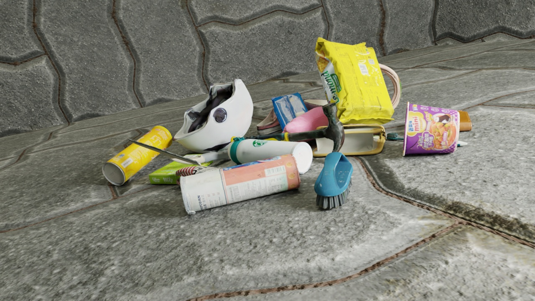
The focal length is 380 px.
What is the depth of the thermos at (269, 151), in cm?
87.7
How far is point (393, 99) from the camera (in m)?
1.069
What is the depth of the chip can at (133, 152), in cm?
103.8
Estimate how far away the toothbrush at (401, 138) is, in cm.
85.3
